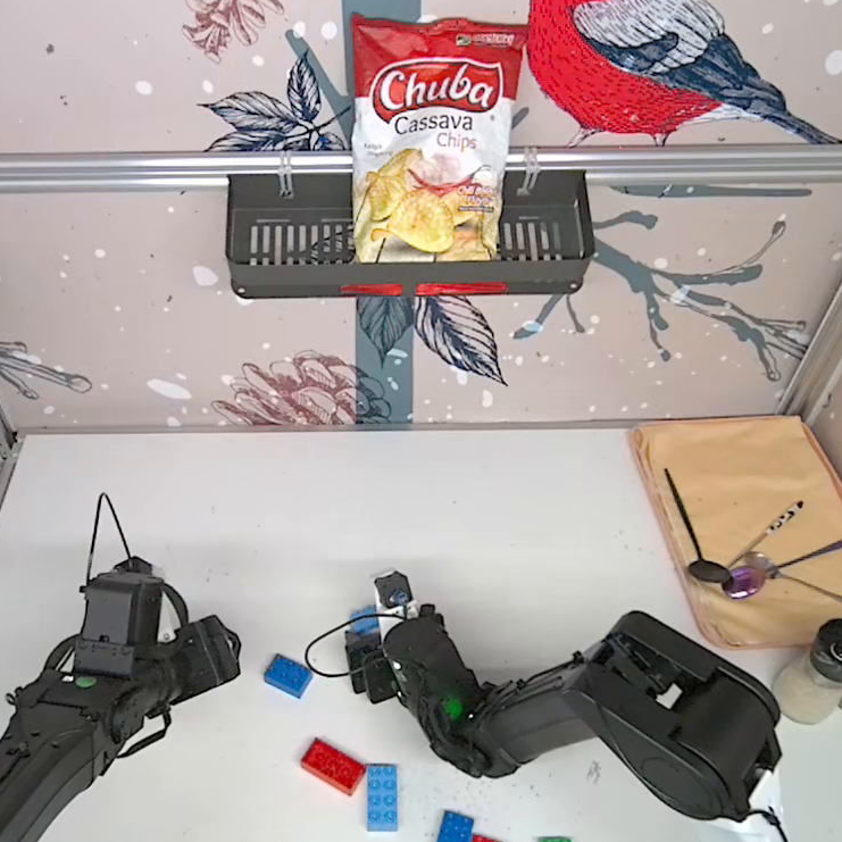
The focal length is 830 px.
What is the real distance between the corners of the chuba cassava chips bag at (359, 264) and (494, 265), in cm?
14.8
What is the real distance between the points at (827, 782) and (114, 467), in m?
0.984
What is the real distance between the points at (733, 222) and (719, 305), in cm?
13.4
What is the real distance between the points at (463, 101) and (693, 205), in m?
0.351
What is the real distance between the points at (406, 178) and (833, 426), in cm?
75.3
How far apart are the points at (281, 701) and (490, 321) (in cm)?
59.8
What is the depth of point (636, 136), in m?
0.964
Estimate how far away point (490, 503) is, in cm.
114.7
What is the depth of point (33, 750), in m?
0.556
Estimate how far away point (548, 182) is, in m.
0.942
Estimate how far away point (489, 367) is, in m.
1.231
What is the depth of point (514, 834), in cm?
85.6
